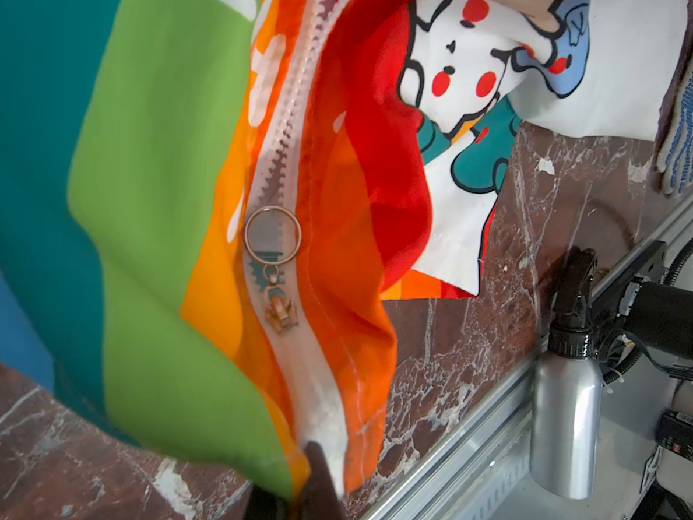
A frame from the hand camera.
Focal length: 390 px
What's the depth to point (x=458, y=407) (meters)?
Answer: 0.319
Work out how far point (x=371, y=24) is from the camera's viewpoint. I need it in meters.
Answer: 0.155
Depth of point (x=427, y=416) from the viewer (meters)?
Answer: 0.293
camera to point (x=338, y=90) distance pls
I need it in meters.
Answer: 0.144
